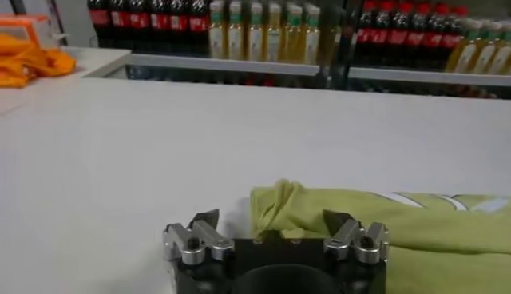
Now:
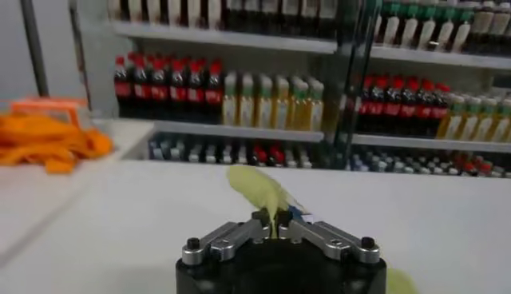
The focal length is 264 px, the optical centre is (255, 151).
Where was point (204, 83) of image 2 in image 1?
[186, 8]
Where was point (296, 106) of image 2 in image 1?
[289, 34]
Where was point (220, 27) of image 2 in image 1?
out of view
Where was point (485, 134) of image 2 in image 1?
[501, 66]
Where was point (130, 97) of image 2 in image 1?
[108, 26]
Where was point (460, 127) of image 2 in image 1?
[473, 58]
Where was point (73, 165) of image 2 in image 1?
[27, 81]
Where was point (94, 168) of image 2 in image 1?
[51, 84]
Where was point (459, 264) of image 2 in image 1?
[435, 170]
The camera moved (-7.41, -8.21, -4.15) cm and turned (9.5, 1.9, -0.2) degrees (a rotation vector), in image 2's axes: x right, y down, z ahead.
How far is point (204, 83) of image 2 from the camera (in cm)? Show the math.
In image 1: (186, 8)
Lens distortion: small
Without the rotation = (186, 8) rotated by (-9.5, -1.9, 0.2) degrees = (182, 59)
Shift in y = 59 - 83 = -24 px
Pixels from centre = 59 - 151 = -92 px
Depth = (focal length · move down - pixels from centre · move ahead) / shift = (264 · (-8.21) - (-92) · (-4.15)) / (-24) = (-2167.44 - 381.8) / (-24) = -2549.24 / (-24) = 106.2 cm
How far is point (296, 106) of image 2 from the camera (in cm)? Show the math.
In image 1: (289, 34)
Lens distortion: small
Without the rotation = (289, 34) rotated by (-9.5, -1.9, 0.2) degrees = (279, 84)
Shift in y = 84 - 106 = -22 px
Pixels from centre = 84 - 151 = -67 px
Depth = (focal length · move down - pixels from centre · move ahead) / shift = (264 · (-8.21) - (-67) · (-4.15)) / (-22) = (-2167.44 - 278.05) / (-22) = -2445.49 / (-22) = 111.2 cm
